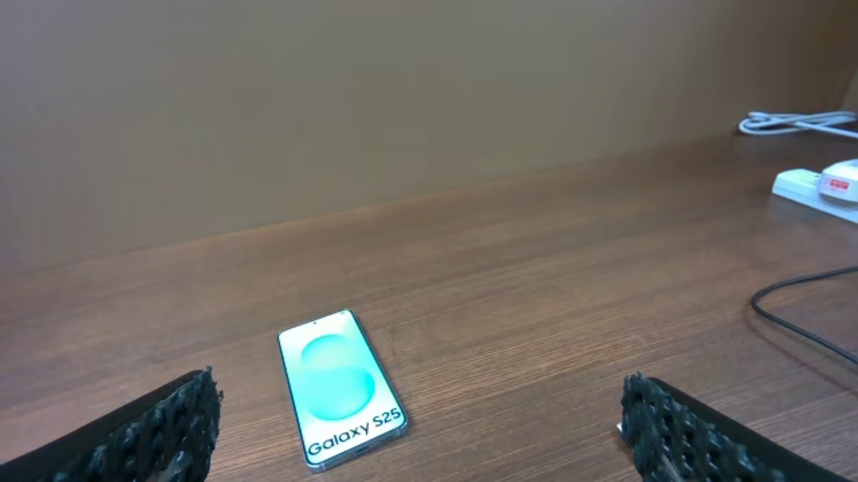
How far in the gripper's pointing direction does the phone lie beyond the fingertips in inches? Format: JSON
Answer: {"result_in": 5.7}
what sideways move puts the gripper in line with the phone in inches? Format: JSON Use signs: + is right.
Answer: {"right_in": -2.1}
